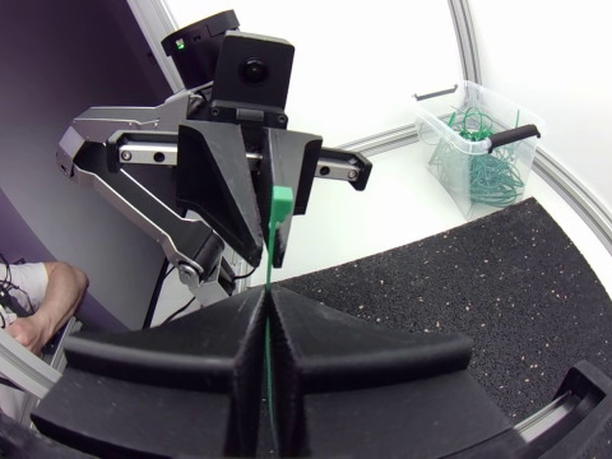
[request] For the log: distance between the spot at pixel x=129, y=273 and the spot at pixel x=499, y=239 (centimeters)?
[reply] 172.2 centimeters
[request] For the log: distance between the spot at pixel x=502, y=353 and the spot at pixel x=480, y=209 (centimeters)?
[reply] 26.6 centimeters
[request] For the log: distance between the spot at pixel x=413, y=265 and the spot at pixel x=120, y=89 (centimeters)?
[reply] 213.3 centimeters
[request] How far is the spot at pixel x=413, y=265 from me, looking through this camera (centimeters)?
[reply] 44.5 centimeters
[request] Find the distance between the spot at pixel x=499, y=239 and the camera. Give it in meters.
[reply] 0.415 meters
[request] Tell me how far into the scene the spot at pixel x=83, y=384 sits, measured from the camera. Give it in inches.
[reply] 1.2 inches
